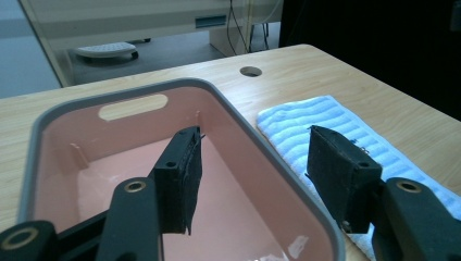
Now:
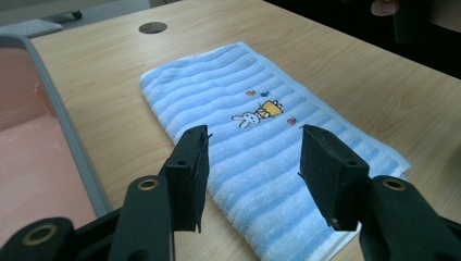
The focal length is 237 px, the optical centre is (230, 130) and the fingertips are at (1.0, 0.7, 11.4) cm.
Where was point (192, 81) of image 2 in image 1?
[297, 122]
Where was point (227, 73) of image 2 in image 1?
[321, 119]
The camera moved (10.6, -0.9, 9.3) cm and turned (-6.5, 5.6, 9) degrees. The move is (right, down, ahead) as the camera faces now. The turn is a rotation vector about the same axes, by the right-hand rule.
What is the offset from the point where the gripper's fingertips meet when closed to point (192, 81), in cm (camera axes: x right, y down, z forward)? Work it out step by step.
Same point in image 1: (297, 122)
Lens distortion: small
Corrected for the turn = (297, 122) rotated by (6.5, -5.6, -9) degrees = (269, 87)
Parallax in x = 269 − 192 = 77 px
Pixels from centre = 269 − 230 = 39 px
Depth = (focal length × move right − pixels from centre × move ahead) / parallax = (237 × 10.6 − 39 × 9.3) / 77 = (2512.2 − 362.7) / 77 = 2149.5 / 77 = 27.9 cm
Right of the camera = (x − centre x) × depth / focal length = (192 − 230) × 27.9 / 237 = -4.5 cm
Down from the camera = (y − centre y) × depth / focal length = (81 − 130) × 27.9 / 237 = -5.8 cm
From the fingertips = (right, down, depth) − fingertips = (-4.5, -5.8, 27.9) − (1.0, 0.7, 11.4) = (-5.5, -6.5, 16.5) cm
If I closed now, would that point be between the fingertips? no
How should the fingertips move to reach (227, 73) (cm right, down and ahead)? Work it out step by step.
Same point in image 1: (321, 119)
Lens distortion: small
Corrected for the turn = (321, 119) rotated by (6.5, -5.6, -9) degrees = (292, 81)
Parallax in x = 292 − 227 = 65 px
Pixels from centre = 292 − 230 = 62 px
Depth = (focal length × move right − pixels from centre × move ahead) / parallax = (237 × 10.6 − 62 × 9.3) / 65 = (2512.2 − 576.6) / 65 = 1935.6 / 65 = 29.8 cm
Right of the camera = (x − centre x) × depth / focal length = (227 − 230) × 29.8 / 237 = -0.4 cm
Down from the camera = (y − centre y) × depth / focal length = (73 − 130) × 29.8 / 237 = -7.2 cm
From the fingertips = (right, down, depth) − fingertips = (-0.4, -7.2, 29.8) − (1.0, 0.7, 11.4) = (-1.4, -7.9, 18.4) cm
If I closed now, would that point be between the fingertips? no
